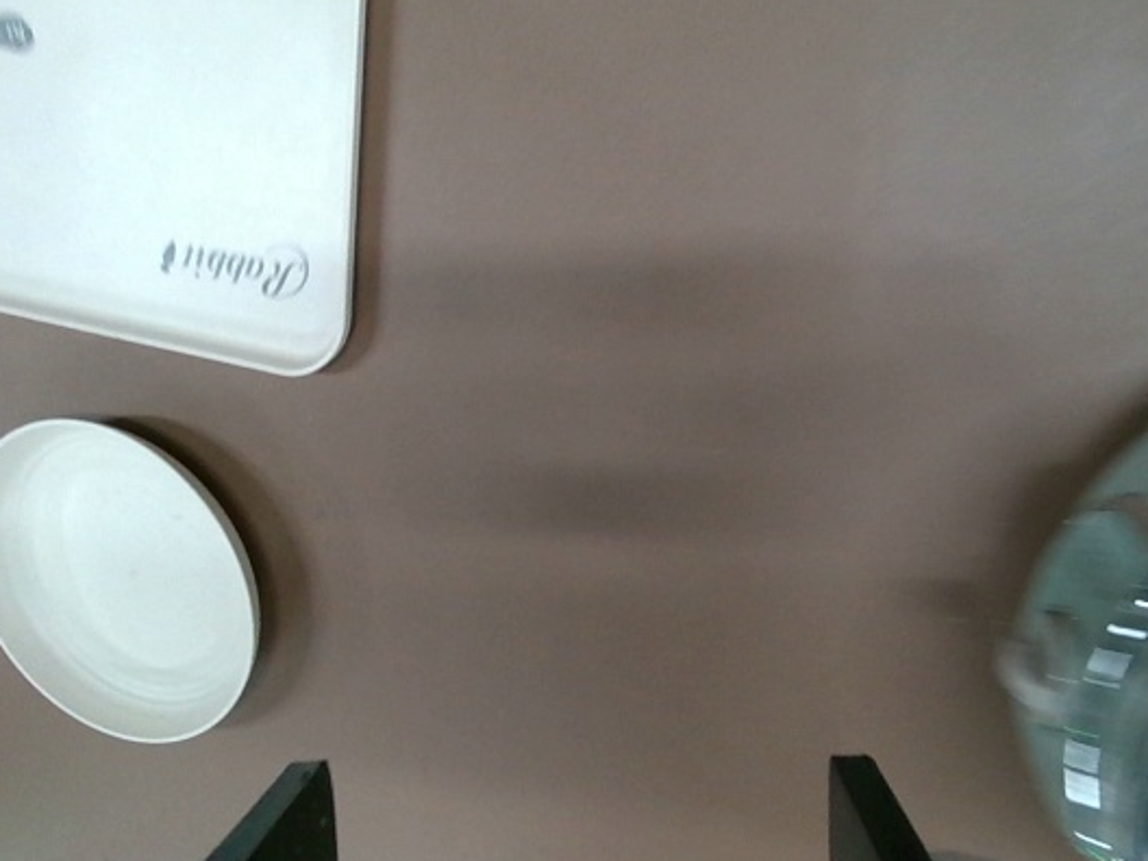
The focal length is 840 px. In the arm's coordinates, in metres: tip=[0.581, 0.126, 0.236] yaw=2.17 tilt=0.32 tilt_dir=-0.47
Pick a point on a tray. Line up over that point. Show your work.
Tray: pixel (142, 138)
Where the gripper would land: (752, 467)
Gap right in the image ≈ -0.301 m
Gap up in the image ≈ 0.151 m
Image right, in the arm's axes = (cos(yaw), sin(yaw)) = (cos(2.17), sin(2.17)) = (-0.564, 0.826)
Image up, in the arm's axes = (-sin(yaw), cos(yaw)) = (-0.826, -0.564)
Move = gap right × image right + gap up × image up = -0.301 × (-0.564, 0.826) + 0.151 × (-0.826, -0.564) = (0.045, -0.334) m
Goal = tip + move = (0.581, 0.126) + (0.045, -0.334) = (0.626, -0.208) m
Distance to move = √(0.045² + (-0.334)²) = 0.337 m
Lined up before moving (within 0.02 m)? 0.337 ≥ 0.02, so no
